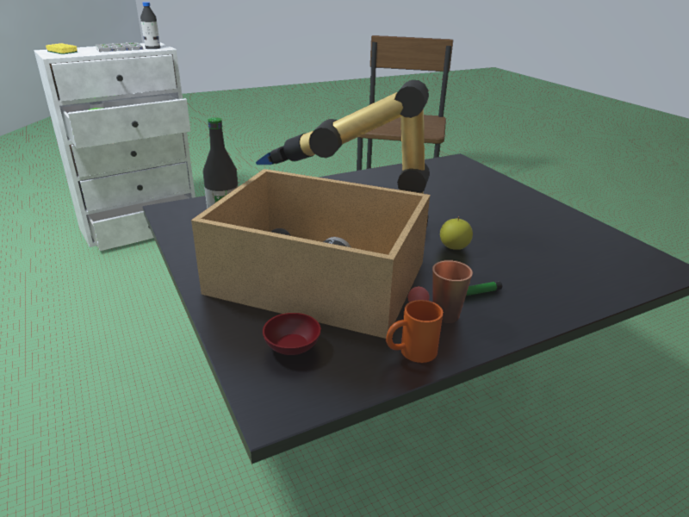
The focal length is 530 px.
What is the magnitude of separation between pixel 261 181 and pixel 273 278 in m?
0.314

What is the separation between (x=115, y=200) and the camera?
2.442 m

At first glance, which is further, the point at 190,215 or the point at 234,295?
the point at 190,215

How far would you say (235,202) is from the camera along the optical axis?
113.7 cm

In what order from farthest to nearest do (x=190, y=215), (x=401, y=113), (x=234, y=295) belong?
(x=190, y=215) > (x=401, y=113) > (x=234, y=295)

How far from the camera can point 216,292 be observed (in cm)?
108.2

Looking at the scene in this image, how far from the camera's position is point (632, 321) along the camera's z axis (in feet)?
6.779

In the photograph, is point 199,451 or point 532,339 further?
point 199,451

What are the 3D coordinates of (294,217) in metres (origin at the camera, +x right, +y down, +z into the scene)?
(-0.119, -0.099, 1.280)

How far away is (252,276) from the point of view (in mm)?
1028

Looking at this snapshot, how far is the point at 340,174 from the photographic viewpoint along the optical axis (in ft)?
5.600

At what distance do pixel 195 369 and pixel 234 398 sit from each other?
99.9 centimetres

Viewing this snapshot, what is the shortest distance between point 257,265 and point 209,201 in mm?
282

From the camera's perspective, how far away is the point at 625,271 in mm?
1216

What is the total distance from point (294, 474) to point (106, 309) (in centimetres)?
107.9

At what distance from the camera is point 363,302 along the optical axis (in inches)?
38.01

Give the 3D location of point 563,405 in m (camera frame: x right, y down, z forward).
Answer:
(0.691, 0.463, 1.673)

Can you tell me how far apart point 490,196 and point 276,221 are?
2.196 feet

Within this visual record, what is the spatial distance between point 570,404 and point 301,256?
45.77 inches

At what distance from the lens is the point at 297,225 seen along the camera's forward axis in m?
1.288

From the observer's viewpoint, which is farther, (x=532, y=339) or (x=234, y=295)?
(x=234, y=295)

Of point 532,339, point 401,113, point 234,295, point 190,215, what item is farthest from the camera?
point 190,215

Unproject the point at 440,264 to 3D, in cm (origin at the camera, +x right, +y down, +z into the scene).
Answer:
(18.6, 1.1, 102.9)
